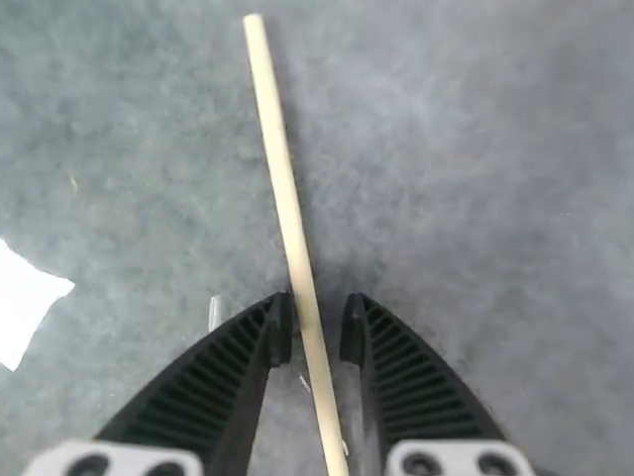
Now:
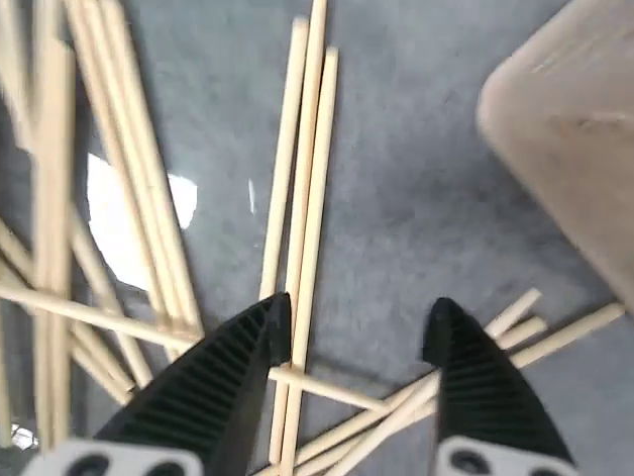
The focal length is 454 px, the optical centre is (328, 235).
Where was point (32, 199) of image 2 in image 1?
out of view
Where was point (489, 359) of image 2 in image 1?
on the gripper
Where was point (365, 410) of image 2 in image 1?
out of view
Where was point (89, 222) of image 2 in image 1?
out of view
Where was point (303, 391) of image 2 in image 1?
out of view
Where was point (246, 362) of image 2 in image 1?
on the gripper
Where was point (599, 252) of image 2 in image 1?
out of view
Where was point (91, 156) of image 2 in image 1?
out of view
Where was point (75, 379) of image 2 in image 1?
out of view
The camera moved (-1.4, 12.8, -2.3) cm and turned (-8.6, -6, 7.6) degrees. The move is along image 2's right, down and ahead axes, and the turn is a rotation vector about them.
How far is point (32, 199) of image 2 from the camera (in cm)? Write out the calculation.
Same point in image 1: out of view, so can't triangulate
Depth by eye ≈ 17.7 cm
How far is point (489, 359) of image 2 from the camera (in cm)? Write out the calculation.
Same point in image 1: it moves with the camera, so can't triangulate
Depth by eye ≈ 10.1 cm
